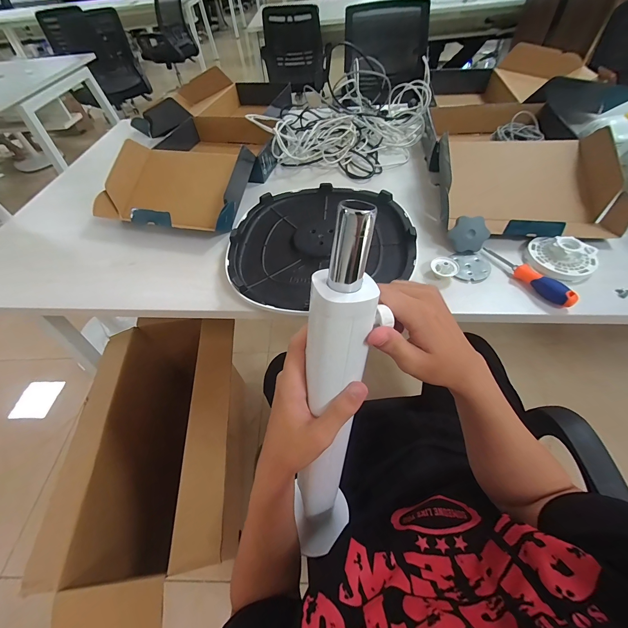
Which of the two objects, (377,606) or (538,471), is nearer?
(377,606)

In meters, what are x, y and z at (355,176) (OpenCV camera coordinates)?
(0.117, -0.387, 0.824)

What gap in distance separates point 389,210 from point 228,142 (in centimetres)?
69.7

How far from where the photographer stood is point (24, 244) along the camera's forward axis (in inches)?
30.11

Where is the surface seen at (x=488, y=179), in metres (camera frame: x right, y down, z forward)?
(0.472, -0.365, 0.792)

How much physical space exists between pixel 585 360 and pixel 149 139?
1956 millimetres

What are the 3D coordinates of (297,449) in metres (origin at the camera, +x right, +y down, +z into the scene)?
(-0.014, 0.119, 0.257)

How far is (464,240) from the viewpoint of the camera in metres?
0.598

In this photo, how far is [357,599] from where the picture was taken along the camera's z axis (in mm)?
277

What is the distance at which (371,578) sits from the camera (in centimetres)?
29.9

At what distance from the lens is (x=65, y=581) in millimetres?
571

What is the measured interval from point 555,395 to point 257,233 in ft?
4.797

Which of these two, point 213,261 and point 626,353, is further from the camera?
point 626,353

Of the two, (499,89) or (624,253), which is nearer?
(624,253)

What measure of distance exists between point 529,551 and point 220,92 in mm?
1572

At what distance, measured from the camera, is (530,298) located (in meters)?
0.531

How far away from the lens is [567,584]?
0.215m

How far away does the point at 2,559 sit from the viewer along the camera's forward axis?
1.015 metres

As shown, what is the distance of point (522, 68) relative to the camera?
103.3cm

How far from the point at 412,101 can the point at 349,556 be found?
129.9cm

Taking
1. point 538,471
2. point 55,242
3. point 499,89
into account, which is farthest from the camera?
point 499,89

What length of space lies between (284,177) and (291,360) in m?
0.774

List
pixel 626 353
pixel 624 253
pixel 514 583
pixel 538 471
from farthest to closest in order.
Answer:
1. pixel 626 353
2. pixel 624 253
3. pixel 538 471
4. pixel 514 583
